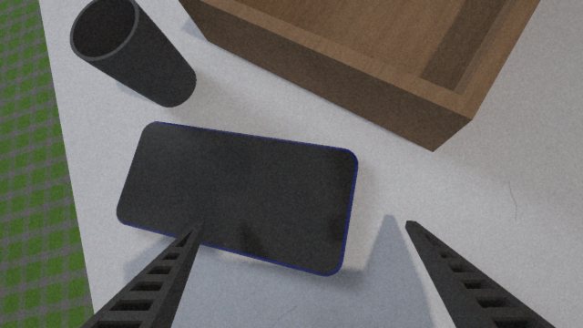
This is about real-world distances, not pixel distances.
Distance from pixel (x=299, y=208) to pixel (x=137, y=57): 12.0 cm
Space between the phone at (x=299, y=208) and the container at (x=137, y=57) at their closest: 1.3 cm
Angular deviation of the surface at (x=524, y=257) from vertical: 90 deg
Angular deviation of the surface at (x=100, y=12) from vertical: 1 deg
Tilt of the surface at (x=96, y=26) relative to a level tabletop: 89 deg
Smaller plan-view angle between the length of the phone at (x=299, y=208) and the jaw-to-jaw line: 12 deg
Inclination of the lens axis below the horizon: 73 deg
